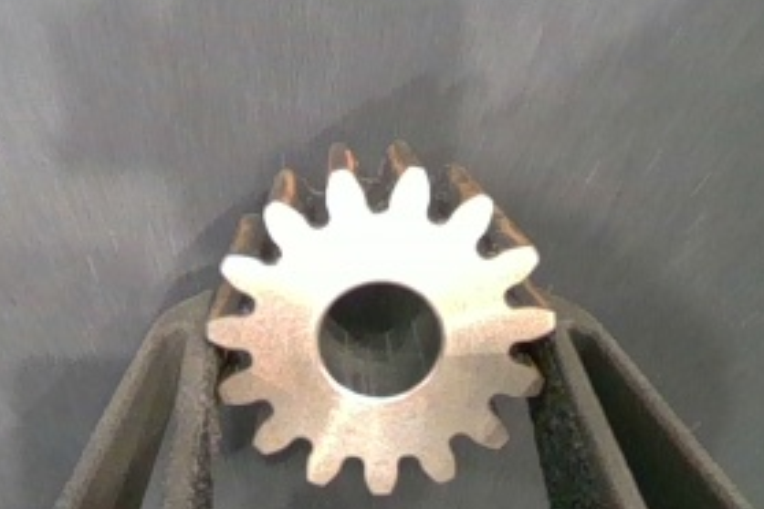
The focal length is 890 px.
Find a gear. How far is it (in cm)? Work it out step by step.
Position in the image: (373, 373)
Edges: (309, 439), (472, 180)
Span in pixels = sqrt((472 - 309)**2 + (439 - 180)**2) = 306 px
Physical span ~ 3.9 cm
Depth = focal length * physical span / span in pixels = 890 * 3.9 / 306 = 11.3 cm
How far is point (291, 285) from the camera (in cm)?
10.9
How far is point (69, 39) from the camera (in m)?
0.134
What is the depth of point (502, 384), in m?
0.112
